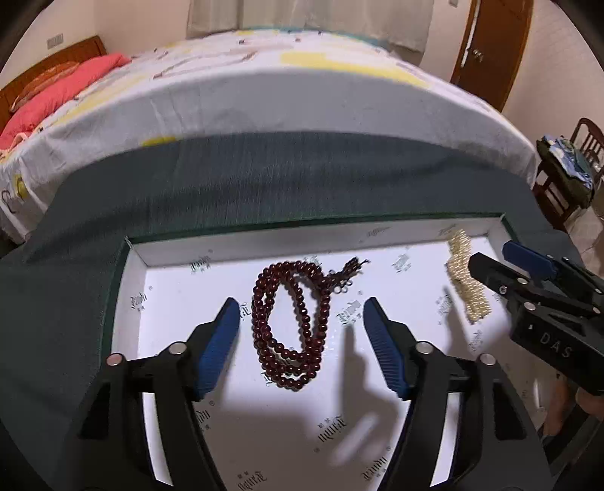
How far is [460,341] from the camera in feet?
0.435

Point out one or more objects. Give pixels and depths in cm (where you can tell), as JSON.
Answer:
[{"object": "pearls", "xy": [461, 279], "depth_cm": 15.4}, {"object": "dark red bead necklace", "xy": [291, 325]}, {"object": "shallow white-lined box", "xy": [136, 264], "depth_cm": 13.5}, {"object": "wooden chair", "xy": [552, 204]}]

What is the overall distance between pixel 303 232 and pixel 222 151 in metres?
0.183

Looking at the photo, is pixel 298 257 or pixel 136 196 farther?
pixel 136 196

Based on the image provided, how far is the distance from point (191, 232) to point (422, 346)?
0.458 ft

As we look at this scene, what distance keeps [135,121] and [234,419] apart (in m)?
0.413

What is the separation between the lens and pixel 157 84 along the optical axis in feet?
0.870

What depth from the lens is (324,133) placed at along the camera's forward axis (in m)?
0.296

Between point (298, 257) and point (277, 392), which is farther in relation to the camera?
point (298, 257)

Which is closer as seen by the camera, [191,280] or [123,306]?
[123,306]

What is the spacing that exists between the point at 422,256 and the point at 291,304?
113 mm

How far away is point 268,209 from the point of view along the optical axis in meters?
0.208

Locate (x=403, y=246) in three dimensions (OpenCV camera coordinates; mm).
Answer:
(82, 2, 176)

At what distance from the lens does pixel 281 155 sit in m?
0.258

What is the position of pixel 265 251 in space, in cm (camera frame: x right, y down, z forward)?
(-2.4, 0.5, 15.5)

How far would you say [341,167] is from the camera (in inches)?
9.87

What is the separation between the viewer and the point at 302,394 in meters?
0.114

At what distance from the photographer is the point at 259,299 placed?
136 millimetres
